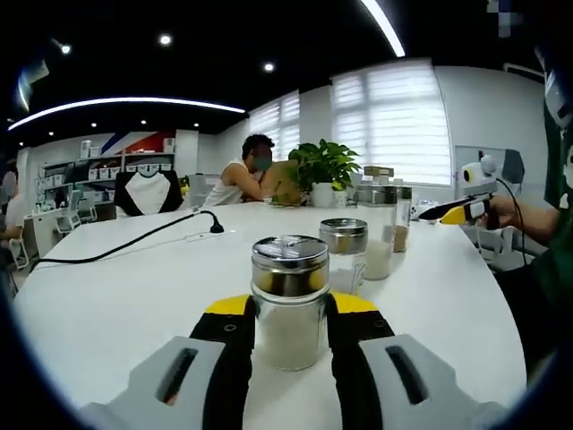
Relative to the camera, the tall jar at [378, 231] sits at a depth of 21 cm.
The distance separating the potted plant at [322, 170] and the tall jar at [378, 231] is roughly 73 cm.
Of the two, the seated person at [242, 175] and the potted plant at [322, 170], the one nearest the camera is the potted plant.
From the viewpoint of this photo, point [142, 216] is 73 cm away.
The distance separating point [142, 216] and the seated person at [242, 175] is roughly 71 cm.
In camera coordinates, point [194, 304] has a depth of 17 cm.
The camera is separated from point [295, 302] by 9 cm.
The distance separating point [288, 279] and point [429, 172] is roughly 239 cm.
